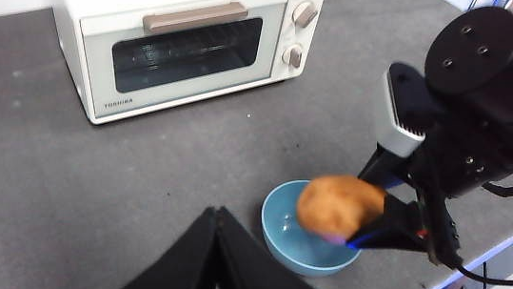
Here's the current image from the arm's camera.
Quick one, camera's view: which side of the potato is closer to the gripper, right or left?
Left.
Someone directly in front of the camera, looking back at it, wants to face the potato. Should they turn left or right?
Left.
